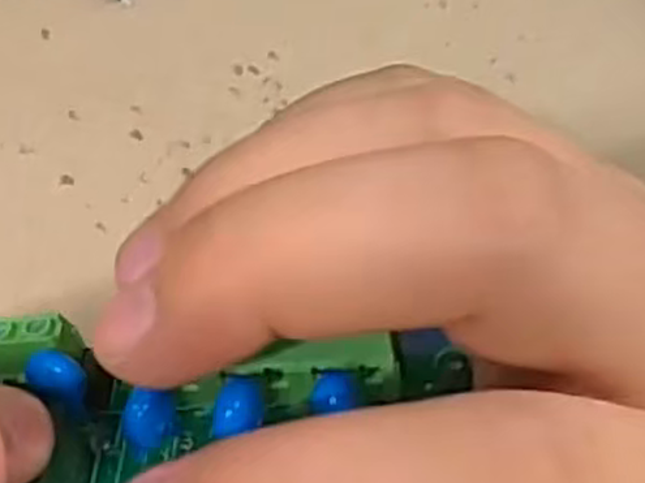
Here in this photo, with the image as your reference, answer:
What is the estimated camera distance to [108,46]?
1.055 ft

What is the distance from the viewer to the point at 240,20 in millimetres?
333

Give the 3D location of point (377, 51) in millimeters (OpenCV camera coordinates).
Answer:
(17, -66, 346)

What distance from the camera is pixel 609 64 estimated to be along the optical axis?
0.365m

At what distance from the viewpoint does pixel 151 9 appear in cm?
32.4

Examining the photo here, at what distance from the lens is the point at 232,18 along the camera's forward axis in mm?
332

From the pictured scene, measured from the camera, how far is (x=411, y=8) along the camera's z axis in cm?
34.8

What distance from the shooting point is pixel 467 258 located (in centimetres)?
11.3

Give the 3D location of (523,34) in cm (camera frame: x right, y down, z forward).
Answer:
(6.7, -7.2, 35.9)

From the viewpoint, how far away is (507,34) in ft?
1.174

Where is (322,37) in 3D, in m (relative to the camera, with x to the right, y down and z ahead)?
(-0.001, -0.070, 0.340)

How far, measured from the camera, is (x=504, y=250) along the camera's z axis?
11.4cm
